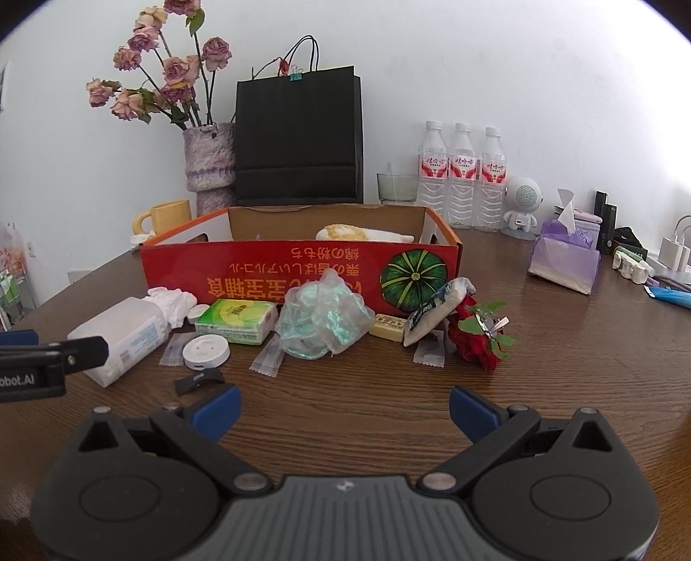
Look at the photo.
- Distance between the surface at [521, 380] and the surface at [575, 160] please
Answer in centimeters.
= 65.0
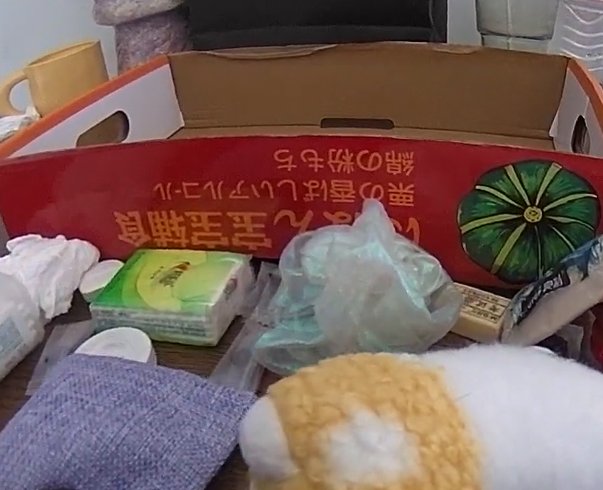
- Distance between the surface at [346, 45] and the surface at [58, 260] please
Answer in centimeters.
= 27.4
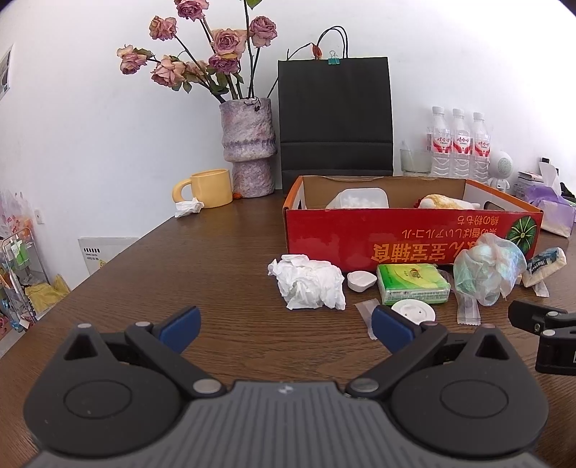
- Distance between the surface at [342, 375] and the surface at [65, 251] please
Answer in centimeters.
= 147.5
